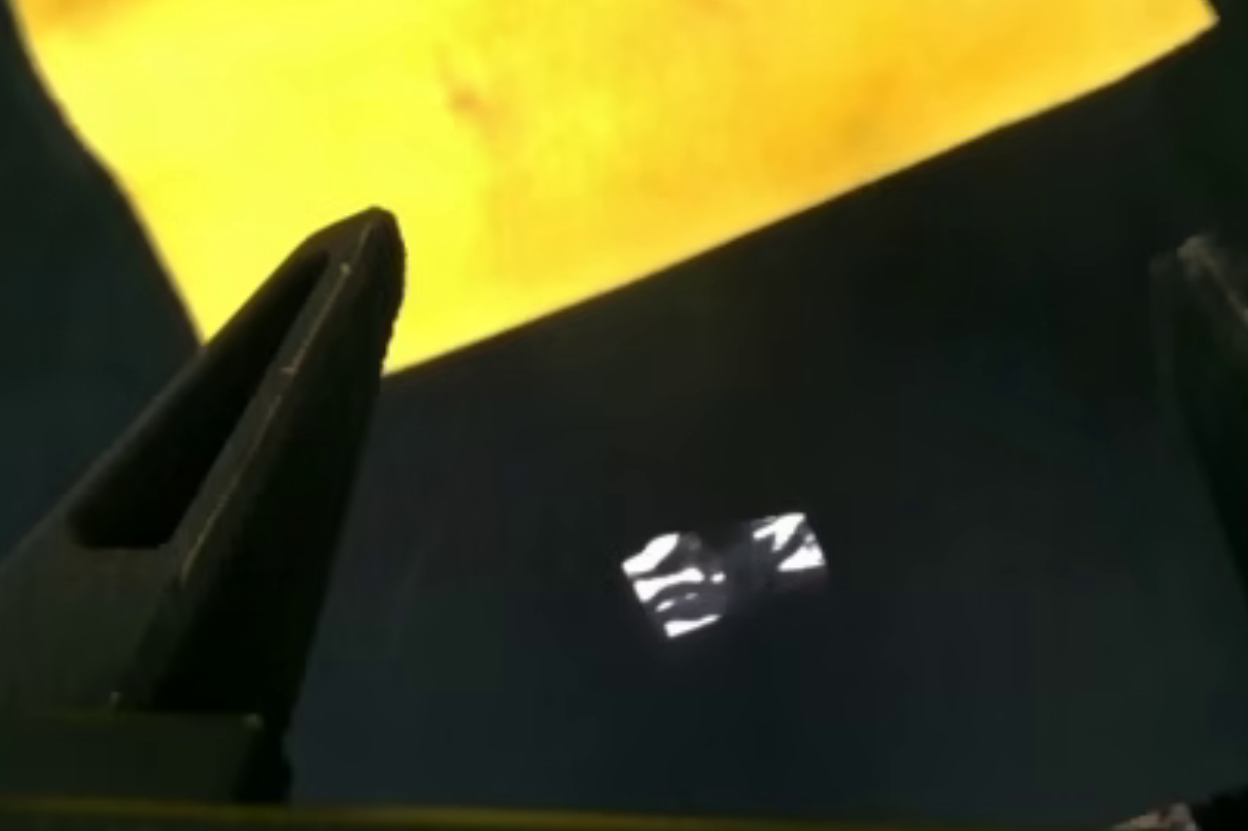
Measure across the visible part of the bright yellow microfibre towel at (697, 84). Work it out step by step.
Actual size ≈ 28.9 cm
Opposite edges: (50, 84), (1098, 84)
Apparent size = 1098 − 50 = 1048 px
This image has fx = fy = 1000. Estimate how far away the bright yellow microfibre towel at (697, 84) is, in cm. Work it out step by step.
Distance = focal length × actual size ÷ apparent size = 1000 × 28.9 ÷ 1048 = 27.6 cm
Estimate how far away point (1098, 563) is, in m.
0.299
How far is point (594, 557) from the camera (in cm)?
32.0
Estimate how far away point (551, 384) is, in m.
0.300
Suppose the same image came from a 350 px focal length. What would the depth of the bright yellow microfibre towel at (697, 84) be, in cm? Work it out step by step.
Distance = focal length × actual size ÷ apparent size = 350 × 28.9 ÷ 1048 = 9.7 cm
